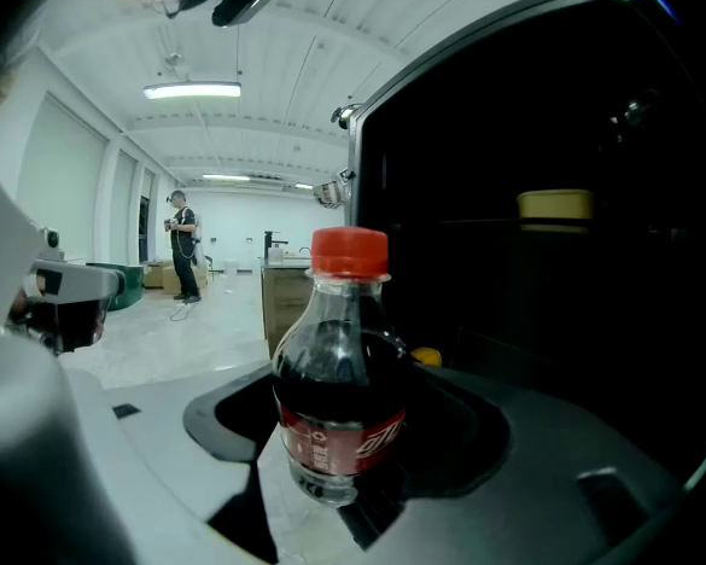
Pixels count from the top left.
**Question:** Distance from camera: which is greater, the surface at column 255, row 174 or the surface at column 251, row 306?
**Answer:** the surface at column 255, row 174

**Question:** Which object has the greater depth, the surface at column 308, row 167 or the surface at column 191, row 353?
**Answer:** the surface at column 308, row 167

**Question:** Let me know the depth of the surface at column 237, row 153.
**Answer:** about 3.11 m

**Question:** whats closer to the camera the surface at column 210, row 351 or the surface at column 217, row 127
**Answer:** the surface at column 210, row 351

